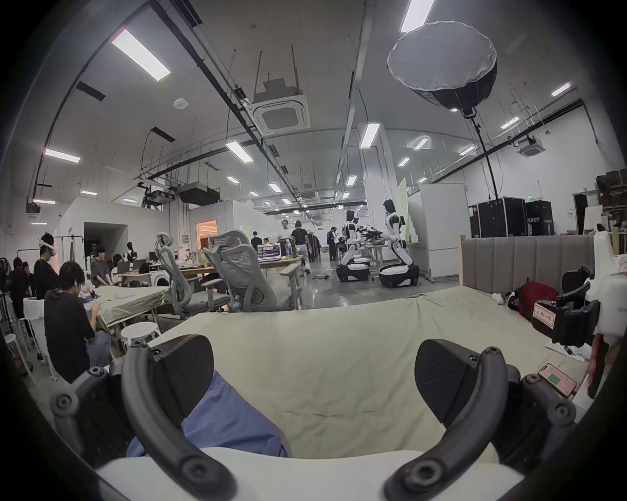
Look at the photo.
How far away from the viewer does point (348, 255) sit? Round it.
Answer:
About 4.0m.
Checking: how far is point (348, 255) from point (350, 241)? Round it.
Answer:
roughly 0.3m
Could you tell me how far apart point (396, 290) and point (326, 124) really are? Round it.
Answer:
About 5.7m apart.
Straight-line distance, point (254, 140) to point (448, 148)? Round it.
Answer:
Looks like 7.7m.
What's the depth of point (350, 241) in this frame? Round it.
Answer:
Approximately 3.9m.
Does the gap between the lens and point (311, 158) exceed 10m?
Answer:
nope
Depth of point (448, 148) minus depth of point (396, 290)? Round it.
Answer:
3.0m farther.
